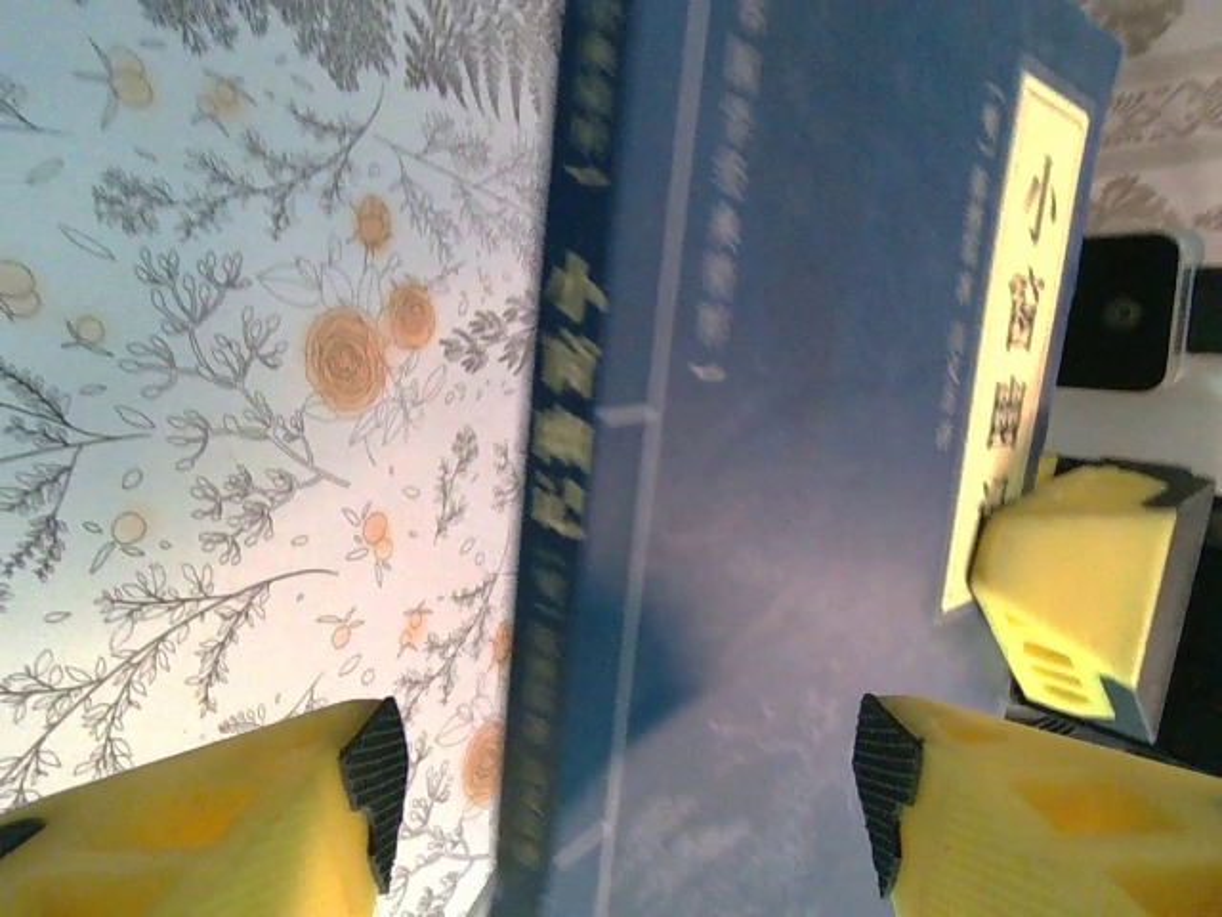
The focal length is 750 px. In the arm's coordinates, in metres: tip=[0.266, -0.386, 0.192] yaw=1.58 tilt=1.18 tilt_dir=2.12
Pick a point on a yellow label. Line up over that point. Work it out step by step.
Yellow label: at (1051, 125)
Going straight down, the gripper lands at: (631, 732)
Gap right in the picture ≈ 0.059 m
Gap up in the picture ≈ 0.091 m
Picture right, in the arm's axes = (cos(yaw), sin(yaw)) = (cos(1.58), sin(1.58)) = (-0.009, 1.000)
Picture up, in the arm's axes = (-sin(yaw), cos(yaw)) = (-1.000, -0.009)
Move = gap right × picture right + gap up × picture up = 0.059 × (-0.009, 1.000) + 0.091 × (-1.000, -0.009) = (-0.092, 0.058) m
Goal = tip + move = (0.266, -0.386) + (-0.092, 0.058) = (0.174, -0.328) m
Length of the move = √((-0.092)² + 0.058²) = 0.109 m
Already lined up (within 0.02 m)? 0.109 ≥ 0.02, so no
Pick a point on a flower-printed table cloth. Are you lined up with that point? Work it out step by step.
Flower-printed table cloth: at (270, 201)
Going straight down, the gripper lands at: (631, 732)
Gap right in the picture ≈ 0.081 m, ignoring height (the point only appears left of the landing spot because of the viewpoint)
Gap up in the picture ≈ 0.129 m
Picture right, in the arm's axes = (cos(yaw), sin(yaw)) = (cos(1.58), sin(1.58)) = (-0.009, 1.000)
Picture up, in the arm's axes = (-sin(yaw), cos(yaw)) = (-1.000, -0.009)
Move = gap right × picture right + gap up × picture up = 0.081 × (-0.009, 1.000) + 0.129 × (-1.000, -0.009) = (-0.130, 0.080) m
Goal = tip + move = (0.266, -0.386) + (-0.130, 0.080) = (0.136, -0.306) m
Length of the move = √((-0.130)² + 0.080²) = 0.153 m
Lined up (within 0.02 m)? 0.153 ≥ 0.02, so no
